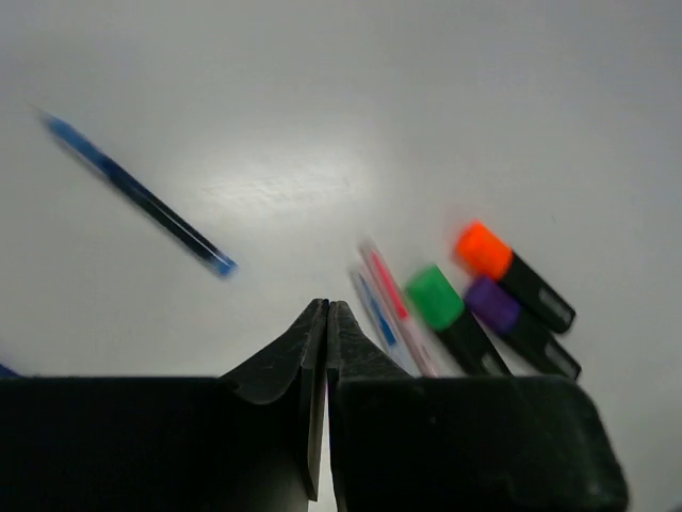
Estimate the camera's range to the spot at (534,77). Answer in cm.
About 32.5 cm
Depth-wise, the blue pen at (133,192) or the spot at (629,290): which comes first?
The blue pen at (133,192)
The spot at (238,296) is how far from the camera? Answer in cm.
About 22.7 cm
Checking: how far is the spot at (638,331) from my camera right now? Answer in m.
About 0.330 m
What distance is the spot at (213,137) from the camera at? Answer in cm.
About 23.4 cm
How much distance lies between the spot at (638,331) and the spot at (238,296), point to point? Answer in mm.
About 314 mm
